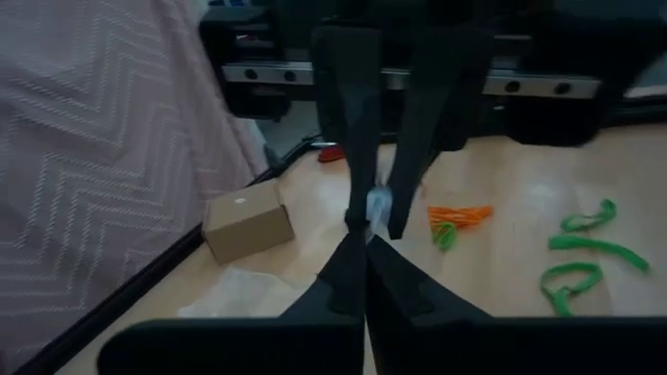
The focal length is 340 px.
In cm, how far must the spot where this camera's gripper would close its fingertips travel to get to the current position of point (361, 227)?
0.8

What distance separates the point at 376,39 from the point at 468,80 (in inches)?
1.56

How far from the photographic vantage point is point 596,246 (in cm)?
30.3

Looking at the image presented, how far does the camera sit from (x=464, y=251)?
1.132ft

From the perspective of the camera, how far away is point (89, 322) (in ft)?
1.188

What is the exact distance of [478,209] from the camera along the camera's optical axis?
388mm

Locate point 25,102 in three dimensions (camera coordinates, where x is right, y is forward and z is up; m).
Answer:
(-0.750, 0.808, 0.213)

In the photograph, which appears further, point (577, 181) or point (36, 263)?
point (36, 263)

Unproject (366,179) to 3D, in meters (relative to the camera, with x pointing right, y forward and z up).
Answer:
(0.010, 0.115, 0.004)

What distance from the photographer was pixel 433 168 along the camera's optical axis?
0.530m

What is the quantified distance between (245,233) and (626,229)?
404mm

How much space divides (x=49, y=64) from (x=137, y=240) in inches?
20.44

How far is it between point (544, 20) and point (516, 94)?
30 millimetres

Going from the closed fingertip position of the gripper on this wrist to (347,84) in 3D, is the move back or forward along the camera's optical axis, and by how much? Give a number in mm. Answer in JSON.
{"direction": "forward", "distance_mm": 22}

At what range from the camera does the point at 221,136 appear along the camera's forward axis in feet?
4.349

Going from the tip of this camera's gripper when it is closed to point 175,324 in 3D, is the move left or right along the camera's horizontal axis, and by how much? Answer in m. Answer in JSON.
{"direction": "left", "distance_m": 0.027}

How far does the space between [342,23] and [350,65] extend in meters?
0.019

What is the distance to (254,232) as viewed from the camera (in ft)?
1.395

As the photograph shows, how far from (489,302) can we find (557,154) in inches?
11.84

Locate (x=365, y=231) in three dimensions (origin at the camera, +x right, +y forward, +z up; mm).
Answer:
(9, 108, -13)

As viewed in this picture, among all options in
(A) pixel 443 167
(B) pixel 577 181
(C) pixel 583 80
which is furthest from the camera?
(A) pixel 443 167

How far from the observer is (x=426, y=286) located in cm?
7.0

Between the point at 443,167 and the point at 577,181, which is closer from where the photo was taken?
the point at 577,181

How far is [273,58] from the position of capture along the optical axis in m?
0.167

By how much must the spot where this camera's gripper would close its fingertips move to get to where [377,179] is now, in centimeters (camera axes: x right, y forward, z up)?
(0.4, 0.7, 2.3)

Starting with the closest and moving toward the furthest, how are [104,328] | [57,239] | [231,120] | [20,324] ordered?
[104,328] → [20,324] → [57,239] → [231,120]

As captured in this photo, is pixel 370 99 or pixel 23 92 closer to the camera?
pixel 370 99
